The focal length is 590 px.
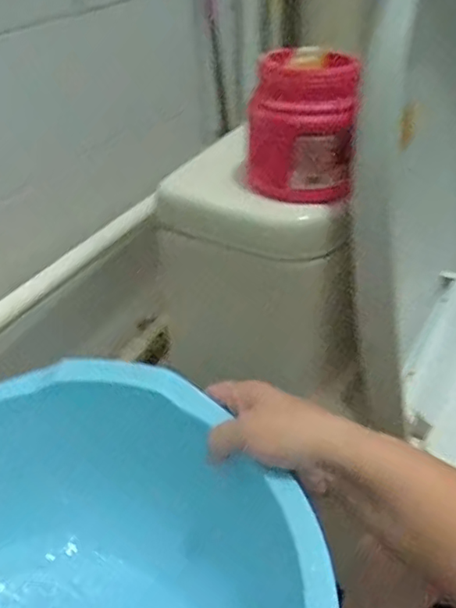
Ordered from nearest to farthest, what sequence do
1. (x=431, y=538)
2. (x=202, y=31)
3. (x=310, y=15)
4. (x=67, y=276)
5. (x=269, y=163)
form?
(x=431, y=538) → (x=269, y=163) → (x=67, y=276) → (x=202, y=31) → (x=310, y=15)

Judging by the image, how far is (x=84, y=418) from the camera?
1.549 ft

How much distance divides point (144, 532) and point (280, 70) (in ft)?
1.29

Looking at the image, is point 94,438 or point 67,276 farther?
point 67,276

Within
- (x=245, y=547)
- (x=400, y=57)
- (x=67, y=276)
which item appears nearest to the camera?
(x=245, y=547)

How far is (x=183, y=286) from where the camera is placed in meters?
0.60

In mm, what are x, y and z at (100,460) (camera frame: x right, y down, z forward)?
(-104, 128, 480)

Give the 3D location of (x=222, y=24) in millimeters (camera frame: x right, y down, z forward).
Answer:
(-9, -449, 946)

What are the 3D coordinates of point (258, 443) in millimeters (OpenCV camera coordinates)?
(20, 93, 391)

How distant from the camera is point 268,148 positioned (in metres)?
0.51

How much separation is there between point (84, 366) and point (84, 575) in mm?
175

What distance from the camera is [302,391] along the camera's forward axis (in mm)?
605

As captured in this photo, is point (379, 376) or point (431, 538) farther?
point (379, 376)

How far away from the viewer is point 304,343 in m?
0.57

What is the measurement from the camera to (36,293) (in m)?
0.60

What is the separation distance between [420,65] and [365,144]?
10.47 inches

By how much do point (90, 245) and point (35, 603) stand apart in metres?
0.33

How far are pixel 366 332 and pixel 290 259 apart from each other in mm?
99

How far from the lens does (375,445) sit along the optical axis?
0.37m

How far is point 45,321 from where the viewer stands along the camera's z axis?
25.34 inches

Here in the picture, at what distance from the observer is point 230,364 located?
2.049 ft

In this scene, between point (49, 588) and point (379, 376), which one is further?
point (379, 376)
